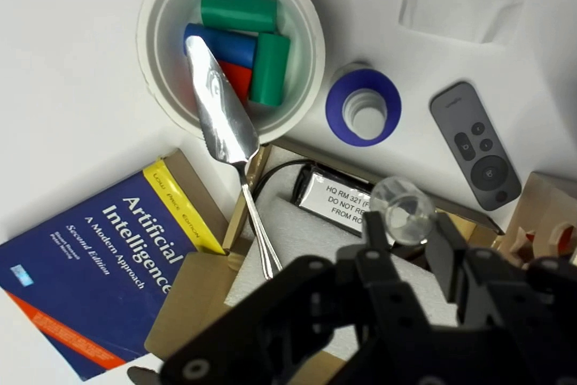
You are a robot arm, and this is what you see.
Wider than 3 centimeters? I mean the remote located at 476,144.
yes
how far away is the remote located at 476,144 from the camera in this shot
400 millimeters
